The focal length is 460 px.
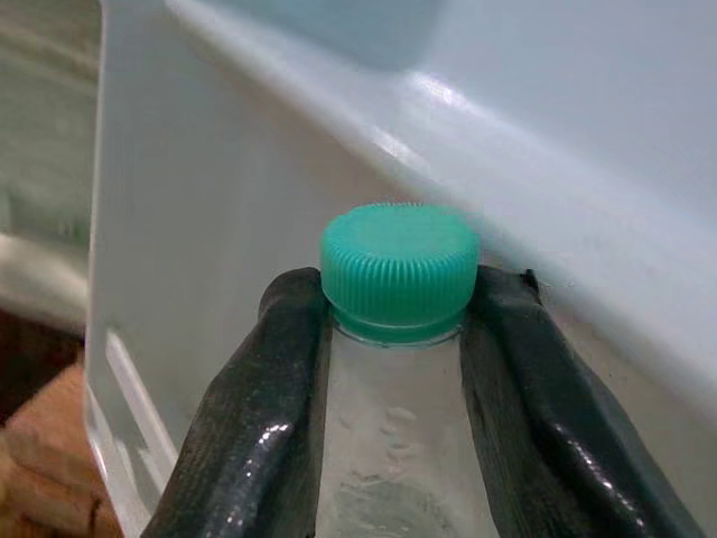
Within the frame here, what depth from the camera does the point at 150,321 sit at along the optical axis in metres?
0.307

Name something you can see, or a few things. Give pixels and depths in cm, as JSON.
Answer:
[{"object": "green cap", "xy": [398, 267], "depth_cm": 7.5}]

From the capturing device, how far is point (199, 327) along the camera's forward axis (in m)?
0.326

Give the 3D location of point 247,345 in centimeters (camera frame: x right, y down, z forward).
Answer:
(-1.7, 1.2, 6.9)

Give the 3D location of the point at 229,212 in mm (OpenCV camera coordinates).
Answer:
(-79, -33, 281)

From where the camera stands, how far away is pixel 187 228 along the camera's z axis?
0.277 m

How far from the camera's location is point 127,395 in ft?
0.934

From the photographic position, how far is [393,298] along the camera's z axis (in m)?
0.076

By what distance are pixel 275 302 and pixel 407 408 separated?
1.44 inches

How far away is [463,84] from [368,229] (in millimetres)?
104

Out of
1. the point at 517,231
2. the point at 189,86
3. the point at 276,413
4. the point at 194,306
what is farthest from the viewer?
the point at 194,306

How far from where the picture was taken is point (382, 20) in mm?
183

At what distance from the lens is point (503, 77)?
15.4 centimetres

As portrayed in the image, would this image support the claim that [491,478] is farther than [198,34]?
No

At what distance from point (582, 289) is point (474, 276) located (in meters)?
0.018

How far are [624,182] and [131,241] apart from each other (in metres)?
0.257

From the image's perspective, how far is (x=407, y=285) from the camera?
7.5 centimetres

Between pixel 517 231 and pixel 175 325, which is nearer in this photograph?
pixel 517 231
